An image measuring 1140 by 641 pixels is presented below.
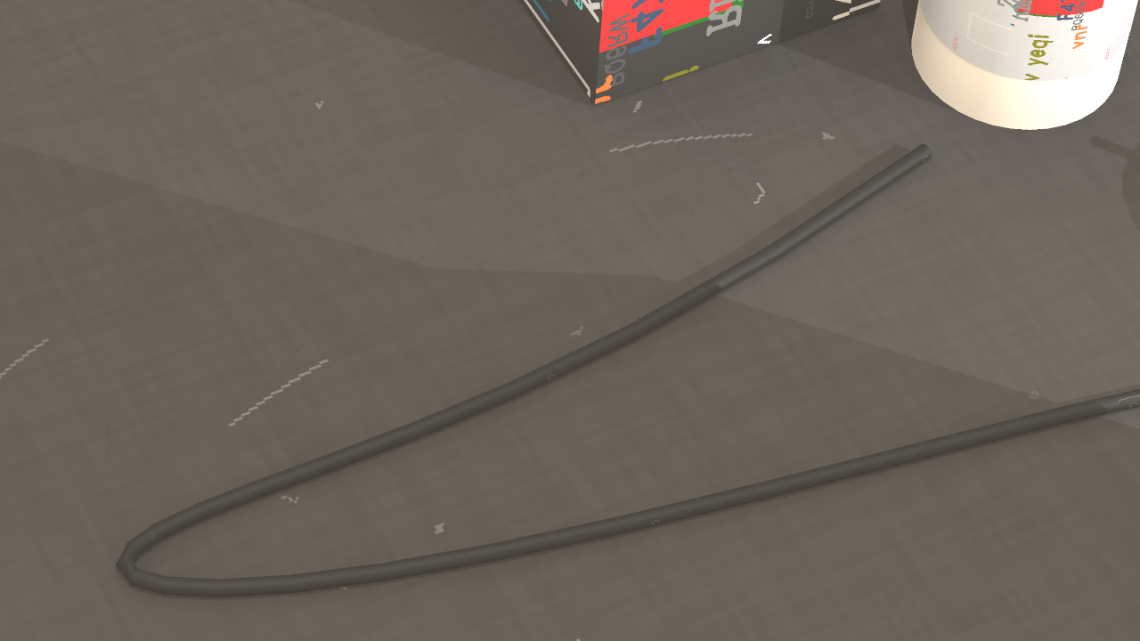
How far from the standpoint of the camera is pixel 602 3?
2.265 feet

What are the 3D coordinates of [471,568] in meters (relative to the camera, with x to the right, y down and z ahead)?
(-0.019, 0.047, 0.634)

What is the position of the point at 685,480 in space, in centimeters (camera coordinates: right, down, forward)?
(2.2, 3.1, 65.1)

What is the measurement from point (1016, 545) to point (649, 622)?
7.4 centimetres

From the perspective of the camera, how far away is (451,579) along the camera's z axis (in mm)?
633

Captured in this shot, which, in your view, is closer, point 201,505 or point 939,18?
point 201,505

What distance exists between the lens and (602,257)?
68.6 centimetres

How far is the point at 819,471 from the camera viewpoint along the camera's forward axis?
2.130 ft

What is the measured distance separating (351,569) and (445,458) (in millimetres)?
34

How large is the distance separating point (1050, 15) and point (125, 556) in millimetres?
220

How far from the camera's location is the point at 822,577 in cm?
63.7

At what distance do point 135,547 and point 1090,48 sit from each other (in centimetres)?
22.6

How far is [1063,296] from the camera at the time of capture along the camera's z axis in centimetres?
68.6

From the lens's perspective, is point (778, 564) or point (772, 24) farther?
point (772, 24)

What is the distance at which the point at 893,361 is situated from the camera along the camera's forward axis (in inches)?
26.48

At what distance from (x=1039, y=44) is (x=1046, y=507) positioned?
10.4cm

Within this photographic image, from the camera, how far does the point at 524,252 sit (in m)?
0.686

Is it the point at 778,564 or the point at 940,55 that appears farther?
the point at 940,55

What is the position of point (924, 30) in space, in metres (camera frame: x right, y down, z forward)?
(0.076, -0.062, 0.717)

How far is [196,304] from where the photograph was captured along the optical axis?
2.207ft

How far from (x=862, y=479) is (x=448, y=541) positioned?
8.2cm
